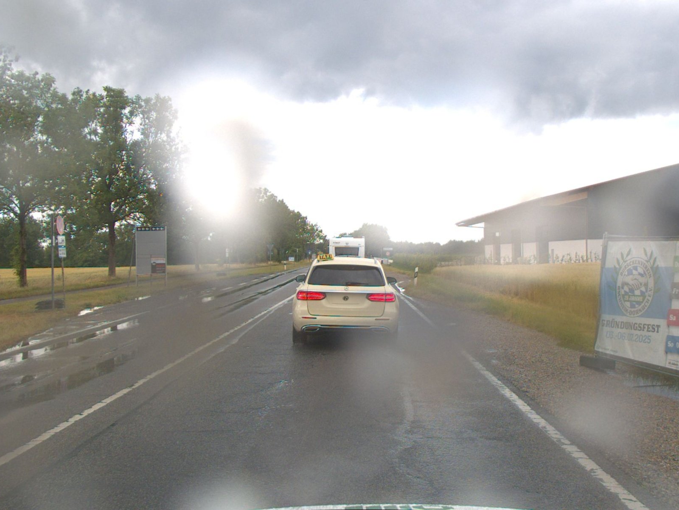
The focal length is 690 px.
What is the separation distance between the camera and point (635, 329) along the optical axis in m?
9.77

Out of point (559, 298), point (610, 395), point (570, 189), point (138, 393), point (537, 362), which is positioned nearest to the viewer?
point (138, 393)

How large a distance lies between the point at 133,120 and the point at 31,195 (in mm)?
19825

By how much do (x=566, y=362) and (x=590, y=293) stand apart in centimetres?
966

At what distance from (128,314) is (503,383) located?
14051 mm

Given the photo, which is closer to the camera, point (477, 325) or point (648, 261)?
point (648, 261)

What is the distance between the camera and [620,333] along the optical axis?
10182 millimetres

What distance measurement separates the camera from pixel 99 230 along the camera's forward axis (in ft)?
155

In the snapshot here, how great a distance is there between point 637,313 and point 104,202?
4342 cm

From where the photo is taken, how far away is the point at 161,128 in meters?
48.7

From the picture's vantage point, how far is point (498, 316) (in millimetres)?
18288

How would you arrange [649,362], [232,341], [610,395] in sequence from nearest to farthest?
[610,395] → [649,362] → [232,341]

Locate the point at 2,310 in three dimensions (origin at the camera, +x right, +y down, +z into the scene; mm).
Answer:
(-11234, 1750, 23275)

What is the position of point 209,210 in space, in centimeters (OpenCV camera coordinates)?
(-1433, -467, 7576)

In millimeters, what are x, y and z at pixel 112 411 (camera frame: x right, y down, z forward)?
(-2203, 1442, 6739)

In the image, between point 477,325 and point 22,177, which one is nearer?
point 477,325

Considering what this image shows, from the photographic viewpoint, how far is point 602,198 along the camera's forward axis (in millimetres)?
69128

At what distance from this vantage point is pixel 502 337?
46.0 ft

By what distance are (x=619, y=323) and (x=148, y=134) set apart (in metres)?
43.3

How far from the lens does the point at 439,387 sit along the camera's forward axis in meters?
8.00

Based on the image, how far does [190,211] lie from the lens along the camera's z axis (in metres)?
61.0

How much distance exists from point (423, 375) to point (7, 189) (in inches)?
1215

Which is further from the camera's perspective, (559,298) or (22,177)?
(22,177)
